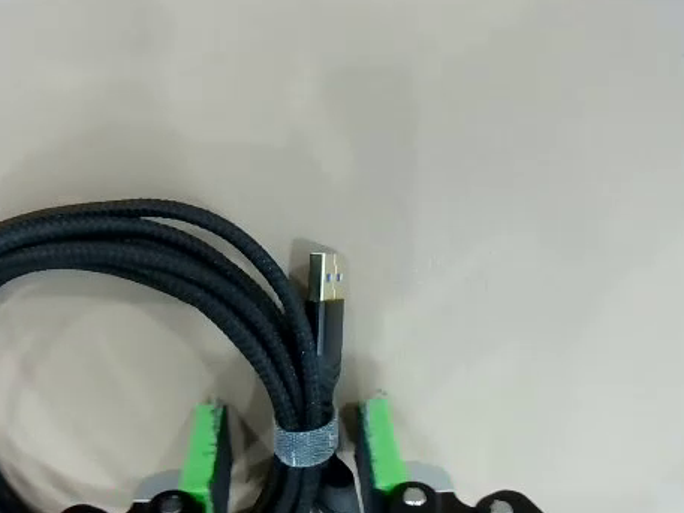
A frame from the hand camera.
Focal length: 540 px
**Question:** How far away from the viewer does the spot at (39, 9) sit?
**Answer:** about 12.1 cm

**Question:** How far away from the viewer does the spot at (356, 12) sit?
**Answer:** about 13.7 cm

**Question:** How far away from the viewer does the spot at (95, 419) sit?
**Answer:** about 14.3 cm

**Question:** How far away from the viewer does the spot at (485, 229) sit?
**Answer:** about 15.3 cm

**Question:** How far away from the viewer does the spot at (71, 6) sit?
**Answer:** about 12.3 cm

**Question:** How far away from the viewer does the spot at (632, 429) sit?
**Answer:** about 17.7 cm

